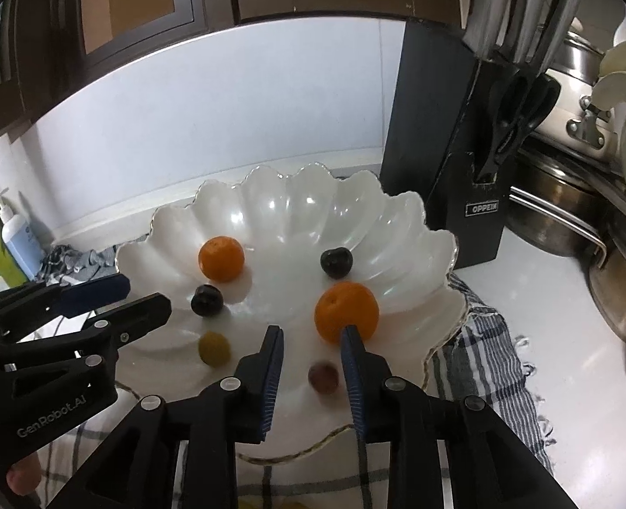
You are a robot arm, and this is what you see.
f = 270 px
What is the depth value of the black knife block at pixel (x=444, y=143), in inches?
Roughly 7in from the viewpoint.
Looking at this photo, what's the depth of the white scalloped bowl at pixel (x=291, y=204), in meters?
It's roughly 0.29m from the lens.
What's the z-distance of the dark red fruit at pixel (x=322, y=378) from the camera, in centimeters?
Approximately 15cm.
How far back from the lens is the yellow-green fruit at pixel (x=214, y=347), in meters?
Maybe 0.18m.
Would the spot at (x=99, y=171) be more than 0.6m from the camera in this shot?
no
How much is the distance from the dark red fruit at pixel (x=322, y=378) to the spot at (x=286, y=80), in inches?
About 12in, straight-line.
